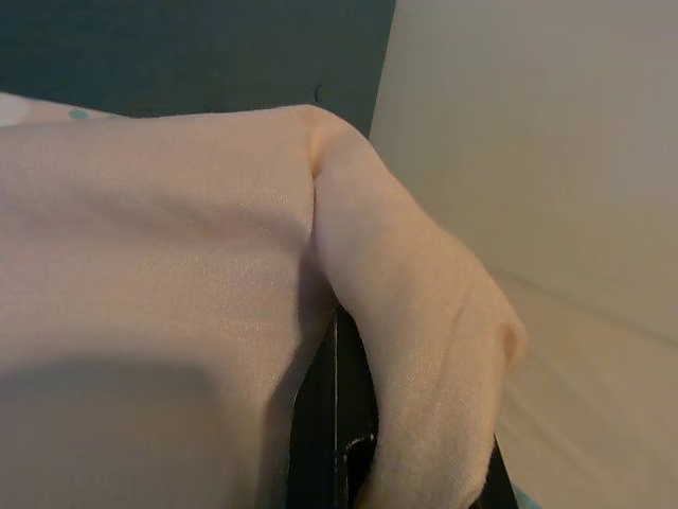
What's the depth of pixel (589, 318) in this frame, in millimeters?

861 millimeters

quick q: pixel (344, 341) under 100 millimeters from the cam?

yes

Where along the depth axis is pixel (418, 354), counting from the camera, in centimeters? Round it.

7 centimeters

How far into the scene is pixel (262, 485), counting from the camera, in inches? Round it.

3 inches

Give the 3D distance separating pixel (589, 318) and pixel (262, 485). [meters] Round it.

0.94 meters

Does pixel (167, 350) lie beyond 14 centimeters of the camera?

no

